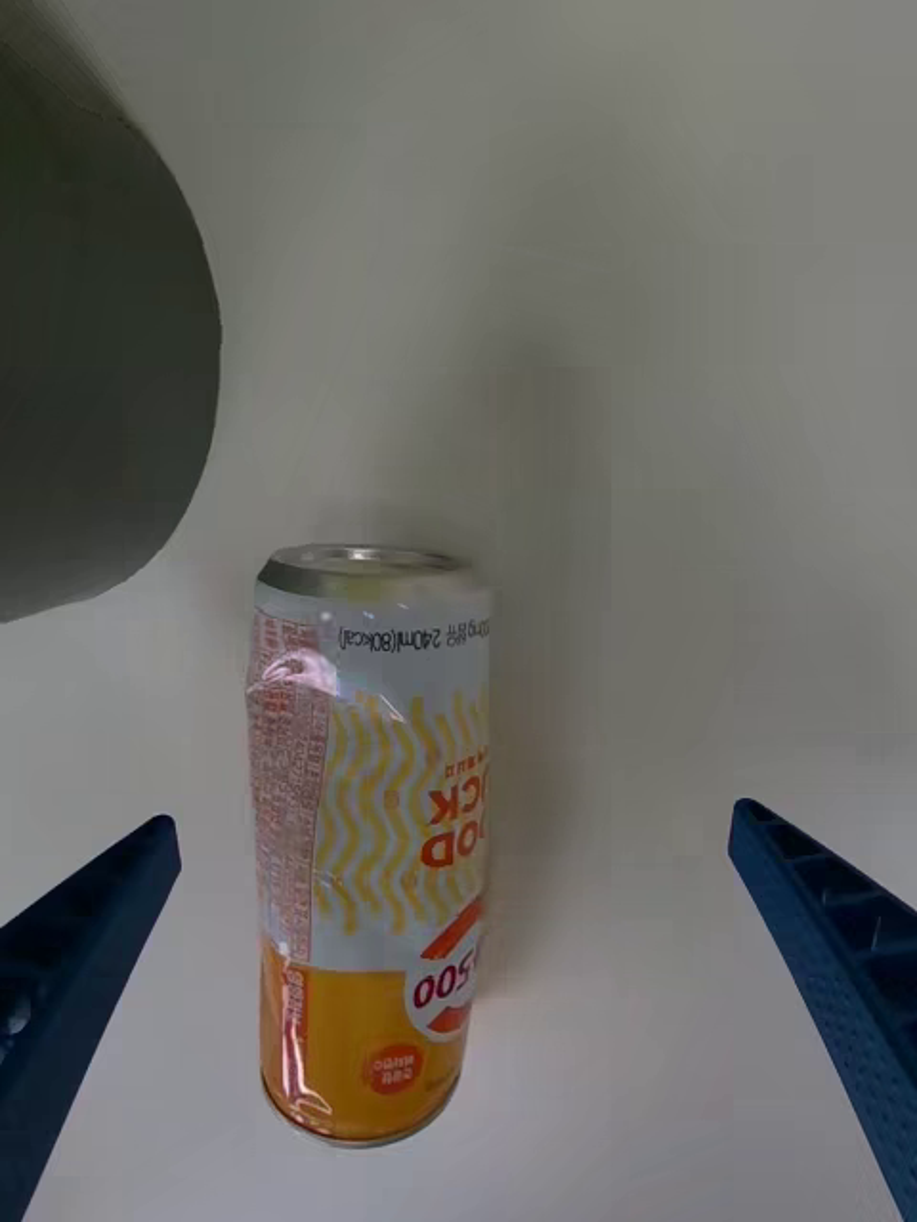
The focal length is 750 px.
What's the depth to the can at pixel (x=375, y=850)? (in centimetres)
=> 15.6 centimetres from the camera.
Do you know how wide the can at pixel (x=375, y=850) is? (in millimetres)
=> It's about 52 millimetres across.
